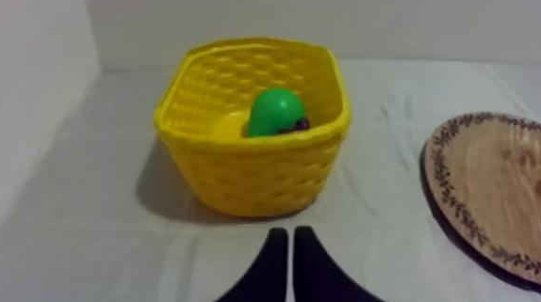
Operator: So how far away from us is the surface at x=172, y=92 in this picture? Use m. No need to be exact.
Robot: It's 0.38 m away.
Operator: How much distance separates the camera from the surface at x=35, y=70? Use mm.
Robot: Maybe 464 mm.
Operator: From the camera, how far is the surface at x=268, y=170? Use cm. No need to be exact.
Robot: I'd estimate 33 cm.
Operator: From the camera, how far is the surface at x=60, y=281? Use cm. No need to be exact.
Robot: Estimated at 32 cm.
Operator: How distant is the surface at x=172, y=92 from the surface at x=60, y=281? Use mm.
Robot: It's about 237 mm.
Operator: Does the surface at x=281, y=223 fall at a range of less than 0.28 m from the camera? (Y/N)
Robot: N
